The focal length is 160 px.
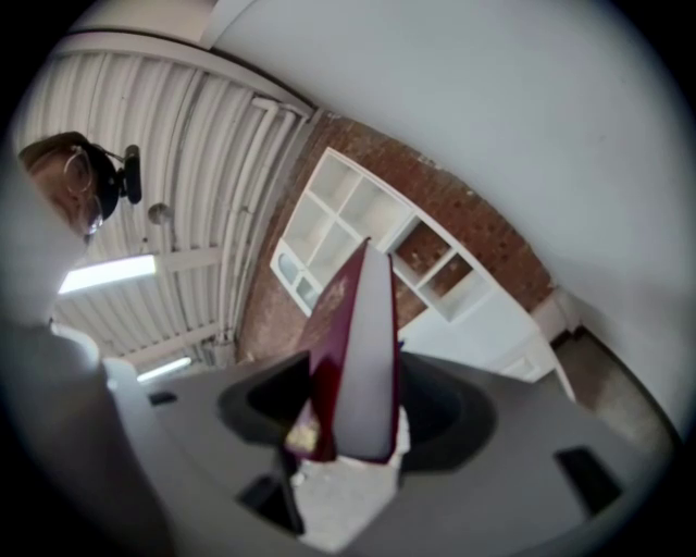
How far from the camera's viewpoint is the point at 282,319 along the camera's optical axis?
1.961 m

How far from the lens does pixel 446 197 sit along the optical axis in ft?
2.719

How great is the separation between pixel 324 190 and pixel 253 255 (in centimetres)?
138.1

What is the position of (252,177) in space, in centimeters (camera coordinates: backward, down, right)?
(-125.1, -90.4, -91.3)

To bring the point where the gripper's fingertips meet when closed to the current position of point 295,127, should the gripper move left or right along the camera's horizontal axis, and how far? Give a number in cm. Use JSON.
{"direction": "left", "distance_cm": 47.6}

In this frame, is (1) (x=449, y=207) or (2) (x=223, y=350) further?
(2) (x=223, y=350)

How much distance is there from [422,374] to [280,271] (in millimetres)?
1328

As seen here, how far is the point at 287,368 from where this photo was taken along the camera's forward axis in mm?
68

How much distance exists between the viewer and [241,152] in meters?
1.203

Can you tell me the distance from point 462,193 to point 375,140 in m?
0.685

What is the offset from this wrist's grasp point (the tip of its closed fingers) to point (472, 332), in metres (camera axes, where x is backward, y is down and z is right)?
(-0.506, 0.204, 0.551)

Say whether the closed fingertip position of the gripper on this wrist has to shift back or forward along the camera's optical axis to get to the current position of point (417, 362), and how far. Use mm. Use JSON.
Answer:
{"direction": "back", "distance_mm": 34}

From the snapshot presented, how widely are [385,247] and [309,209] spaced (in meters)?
0.653

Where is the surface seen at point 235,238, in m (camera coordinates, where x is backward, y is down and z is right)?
(-1.585, -0.408, -1.296)

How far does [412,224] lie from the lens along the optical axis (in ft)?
2.549

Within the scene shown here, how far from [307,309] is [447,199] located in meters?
1.180

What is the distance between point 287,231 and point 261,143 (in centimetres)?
75.6

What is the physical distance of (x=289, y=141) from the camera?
115.6 cm

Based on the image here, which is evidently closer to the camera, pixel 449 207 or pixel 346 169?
pixel 449 207

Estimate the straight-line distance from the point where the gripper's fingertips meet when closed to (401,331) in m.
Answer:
1.087

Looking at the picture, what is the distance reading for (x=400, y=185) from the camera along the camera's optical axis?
3.102 ft

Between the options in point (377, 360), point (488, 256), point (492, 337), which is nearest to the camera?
point (377, 360)

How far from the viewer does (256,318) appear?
237.3 cm

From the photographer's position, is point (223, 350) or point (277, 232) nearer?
point (277, 232)

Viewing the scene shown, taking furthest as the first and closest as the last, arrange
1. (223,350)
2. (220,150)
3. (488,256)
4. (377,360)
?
(223,350)
(220,150)
(488,256)
(377,360)

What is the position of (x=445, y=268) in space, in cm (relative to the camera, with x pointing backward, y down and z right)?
(-92.2, -4.3, 57.8)

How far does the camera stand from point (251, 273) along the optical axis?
81.67 inches
